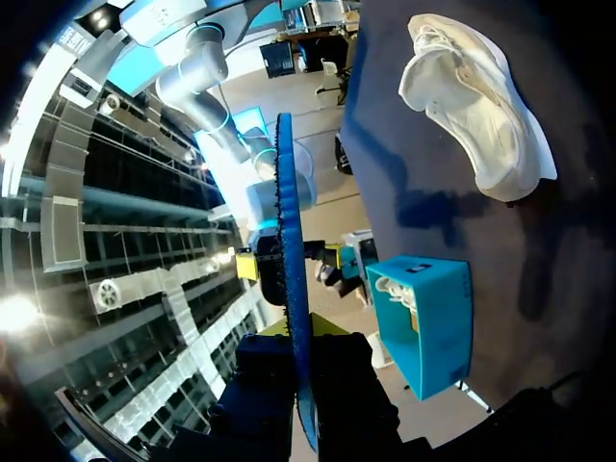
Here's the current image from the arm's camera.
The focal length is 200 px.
how far away is the surface at (426,168) from the camera in this shot
I need it in centimeters. Tell me briefly. About 37cm.
Ranking the surface at (321,93) and the surface at (158,301) by distance from the camera, which comes out farther? Answer in a sentence. The surface at (158,301) is farther.
What is the true 3D distance from the surface at (210,316) to the surface at (158,301) (centimeters)? Answer in a sentence. It's about 193cm.
What's the depth to the surface at (210,316) (centimeters)? Answer in a sentence. The camera is 552cm from the surface at (210,316).
How far does the camera sit from the surface at (370,251) (centimeters)? Answer in a sentence. The depth is 195cm.
Estimate depth: the surface at (436,90). I need it in centimeters. Tell me briefly. 14cm or so.
I want to know how far the surface at (345,210) is from the camera. I need it in centimeters. Answer in a sentence. That's 235cm.
Distance from the surface at (436,90) to the surface at (370,251) (centimeters)? Tell me briefly. Estimated: 190cm.
